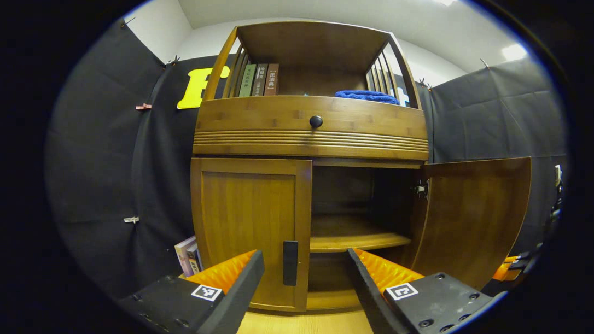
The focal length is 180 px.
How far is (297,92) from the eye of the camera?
0.74 m

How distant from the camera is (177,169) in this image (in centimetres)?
75.2

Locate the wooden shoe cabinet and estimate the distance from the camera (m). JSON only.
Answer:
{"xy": [310, 133], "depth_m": 0.349}

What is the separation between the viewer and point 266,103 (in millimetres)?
359

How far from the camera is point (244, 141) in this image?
351 mm

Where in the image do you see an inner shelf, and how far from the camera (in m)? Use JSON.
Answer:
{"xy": [356, 239], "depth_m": 0.395}

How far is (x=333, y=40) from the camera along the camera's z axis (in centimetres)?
49.7

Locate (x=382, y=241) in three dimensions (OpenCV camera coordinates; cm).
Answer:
(21.0, 21.2, 36.0)

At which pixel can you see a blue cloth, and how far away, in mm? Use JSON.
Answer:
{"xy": [367, 95], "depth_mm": 435}

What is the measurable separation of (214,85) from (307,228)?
47.9cm

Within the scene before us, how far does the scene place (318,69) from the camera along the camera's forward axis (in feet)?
2.43

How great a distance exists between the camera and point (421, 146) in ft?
1.07

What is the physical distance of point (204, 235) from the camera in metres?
0.35

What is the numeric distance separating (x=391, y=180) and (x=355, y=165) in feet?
0.78

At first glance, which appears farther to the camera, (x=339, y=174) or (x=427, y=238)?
(x=339, y=174)

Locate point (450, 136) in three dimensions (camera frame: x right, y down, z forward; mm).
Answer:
(1056, -240, 846)

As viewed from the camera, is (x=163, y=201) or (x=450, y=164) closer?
(x=450, y=164)

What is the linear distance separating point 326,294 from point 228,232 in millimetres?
433

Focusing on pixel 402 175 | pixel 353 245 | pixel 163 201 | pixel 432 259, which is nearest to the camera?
pixel 432 259

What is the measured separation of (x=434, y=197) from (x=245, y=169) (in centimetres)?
40.4
